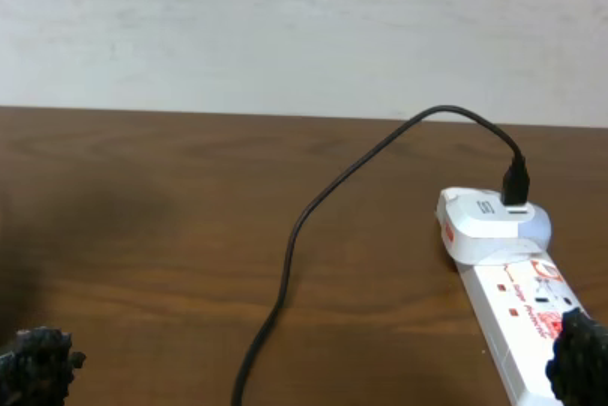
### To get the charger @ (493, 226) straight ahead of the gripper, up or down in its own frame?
Down.

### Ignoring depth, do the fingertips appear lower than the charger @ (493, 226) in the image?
Yes.

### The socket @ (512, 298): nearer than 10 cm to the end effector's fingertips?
No.

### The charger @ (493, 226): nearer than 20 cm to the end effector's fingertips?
No.

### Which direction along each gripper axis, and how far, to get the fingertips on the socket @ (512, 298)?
Right 13.5 cm, down 11.8 cm and forward 18.1 cm.

